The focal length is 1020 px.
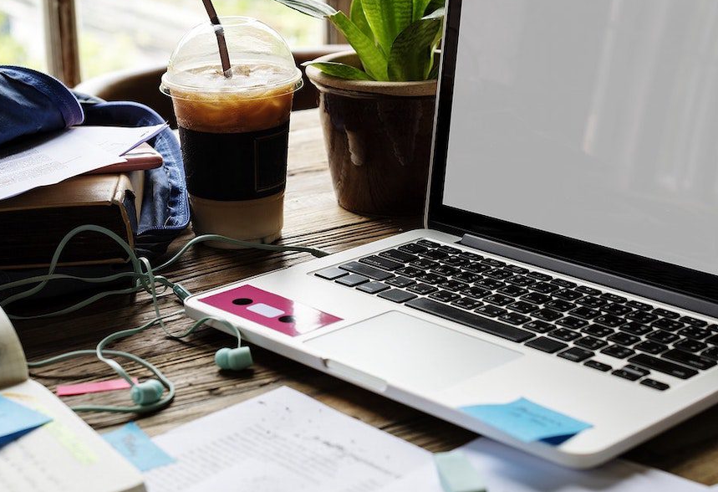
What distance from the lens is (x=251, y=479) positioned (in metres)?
0.59

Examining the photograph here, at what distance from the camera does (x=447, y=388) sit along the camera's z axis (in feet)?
2.15

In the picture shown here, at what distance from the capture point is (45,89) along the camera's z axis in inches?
38.6

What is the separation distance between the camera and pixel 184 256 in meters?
0.98

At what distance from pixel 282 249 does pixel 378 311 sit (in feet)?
0.73

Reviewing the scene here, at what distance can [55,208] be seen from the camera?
33.2 inches

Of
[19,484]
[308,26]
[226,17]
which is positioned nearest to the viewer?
[19,484]

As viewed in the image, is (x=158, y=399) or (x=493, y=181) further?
(x=493, y=181)

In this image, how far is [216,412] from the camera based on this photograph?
2.24 feet

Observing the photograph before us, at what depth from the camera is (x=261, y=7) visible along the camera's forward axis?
92.3 inches

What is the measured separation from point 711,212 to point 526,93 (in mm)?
196

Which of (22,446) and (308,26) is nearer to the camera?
(22,446)

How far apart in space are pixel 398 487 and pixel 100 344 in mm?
290

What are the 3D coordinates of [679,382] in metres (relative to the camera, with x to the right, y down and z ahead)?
(0.21, 0.09, 0.65)

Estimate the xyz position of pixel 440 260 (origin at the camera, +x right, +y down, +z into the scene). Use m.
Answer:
(0.07, 0.01, 0.88)

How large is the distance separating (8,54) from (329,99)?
3.94 feet

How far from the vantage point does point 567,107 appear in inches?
33.6

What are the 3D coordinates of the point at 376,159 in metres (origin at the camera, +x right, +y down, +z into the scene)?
(0.02, -0.09, 1.05)

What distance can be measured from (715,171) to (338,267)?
316 millimetres

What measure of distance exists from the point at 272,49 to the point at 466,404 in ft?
1.65

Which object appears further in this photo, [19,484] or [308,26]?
[308,26]

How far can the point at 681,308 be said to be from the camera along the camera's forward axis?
77 centimetres

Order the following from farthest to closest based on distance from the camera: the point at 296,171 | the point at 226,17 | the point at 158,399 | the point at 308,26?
the point at 308,26 → the point at 296,171 → the point at 226,17 → the point at 158,399
